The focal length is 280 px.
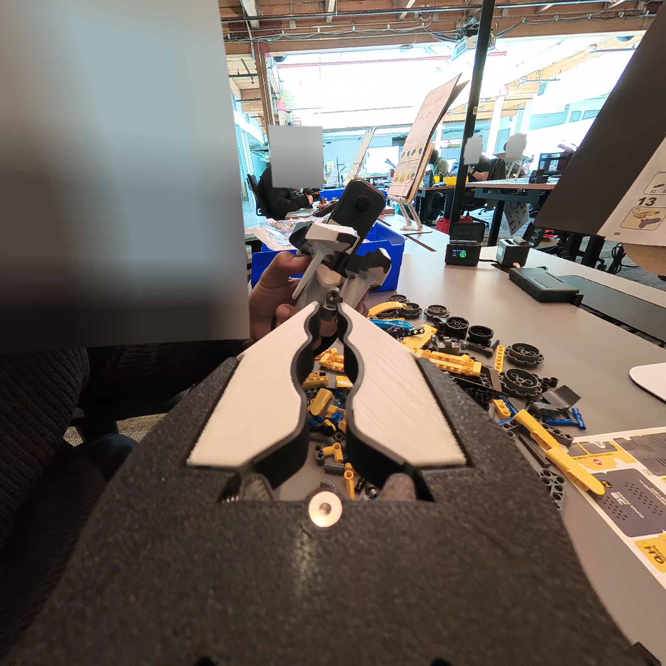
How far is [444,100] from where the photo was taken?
109.7 cm

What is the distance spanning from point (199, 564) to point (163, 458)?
0.028m

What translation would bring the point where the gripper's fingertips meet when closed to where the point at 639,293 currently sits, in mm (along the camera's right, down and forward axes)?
(530, -54, 331)

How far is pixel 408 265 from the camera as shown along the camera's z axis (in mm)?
708

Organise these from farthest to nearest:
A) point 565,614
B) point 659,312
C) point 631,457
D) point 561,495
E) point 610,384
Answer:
point 659,312 > point 610,384 > point 631,457 > point 561,495 > point 565,614

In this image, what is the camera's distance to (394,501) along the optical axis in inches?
2.16

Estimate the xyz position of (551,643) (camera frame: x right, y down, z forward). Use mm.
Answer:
(30, 42, 38)

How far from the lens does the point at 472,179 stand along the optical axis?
12.152ft

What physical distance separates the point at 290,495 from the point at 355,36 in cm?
688.9

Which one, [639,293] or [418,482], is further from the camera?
[639,293]

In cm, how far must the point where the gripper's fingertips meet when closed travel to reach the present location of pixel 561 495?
21.1

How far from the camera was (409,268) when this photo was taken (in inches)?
27.19

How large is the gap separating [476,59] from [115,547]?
1.913 metres

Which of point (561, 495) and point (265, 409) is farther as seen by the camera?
point (561, 495)

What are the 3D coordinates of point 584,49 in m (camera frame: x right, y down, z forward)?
(4.369, -4.917, 4.851)

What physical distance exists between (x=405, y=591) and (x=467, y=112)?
185.8 cm

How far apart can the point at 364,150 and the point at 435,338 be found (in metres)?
2.313

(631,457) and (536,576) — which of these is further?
(631,457)

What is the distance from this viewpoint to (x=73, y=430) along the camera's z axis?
0.389 metres

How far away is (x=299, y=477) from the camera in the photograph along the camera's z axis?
0.228 meters

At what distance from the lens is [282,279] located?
25.8 cm

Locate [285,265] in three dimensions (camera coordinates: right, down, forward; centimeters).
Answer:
(-4.2, -5.9, 24.4)

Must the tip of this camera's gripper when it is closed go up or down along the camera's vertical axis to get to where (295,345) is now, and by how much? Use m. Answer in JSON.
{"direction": "down", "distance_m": 0.019}

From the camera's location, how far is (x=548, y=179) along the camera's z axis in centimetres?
207.9

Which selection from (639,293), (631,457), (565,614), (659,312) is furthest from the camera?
(639,293)

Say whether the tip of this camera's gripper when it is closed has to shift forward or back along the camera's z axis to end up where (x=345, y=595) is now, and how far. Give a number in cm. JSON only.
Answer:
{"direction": "back", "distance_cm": 11.1}
